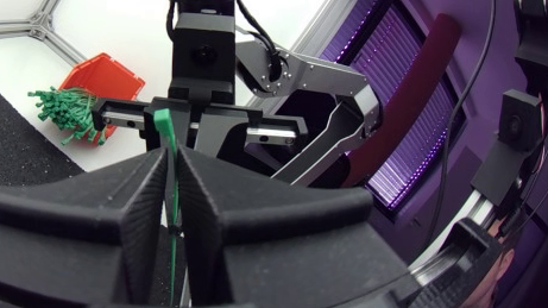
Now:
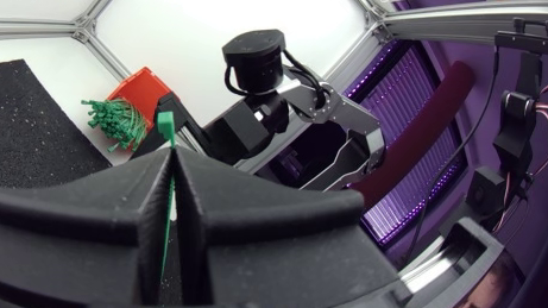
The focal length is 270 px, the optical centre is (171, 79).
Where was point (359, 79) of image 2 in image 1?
[342, 39]
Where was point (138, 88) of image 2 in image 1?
[95, 75]
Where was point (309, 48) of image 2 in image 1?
[279, 8]
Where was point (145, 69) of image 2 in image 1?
[103, 55]
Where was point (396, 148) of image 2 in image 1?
[391, 109]
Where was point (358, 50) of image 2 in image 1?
[332, 4]
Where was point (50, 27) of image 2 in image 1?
[1, 27]
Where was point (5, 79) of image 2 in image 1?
out of view
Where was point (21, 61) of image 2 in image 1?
out of view
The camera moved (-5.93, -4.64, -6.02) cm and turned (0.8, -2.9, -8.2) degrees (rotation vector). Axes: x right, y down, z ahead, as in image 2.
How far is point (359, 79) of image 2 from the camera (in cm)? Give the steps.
Match in image 1: (342, 39)
Lens distortion: too large to triangulate
Depth by eye ~ 208.2 cm
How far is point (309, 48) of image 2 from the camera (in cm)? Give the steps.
Match in image 1: (279, 8)
Lens distortion: too large to triangulate
Depth by eye ~ 75.1 cm
